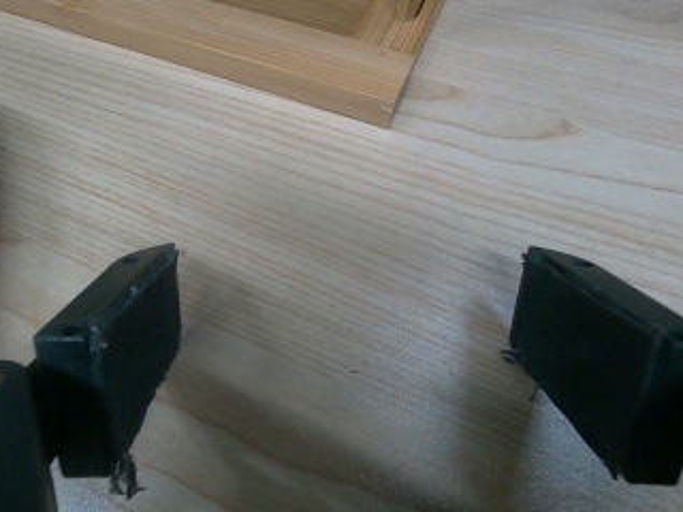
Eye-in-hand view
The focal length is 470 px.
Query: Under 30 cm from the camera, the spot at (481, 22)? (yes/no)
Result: Yes.
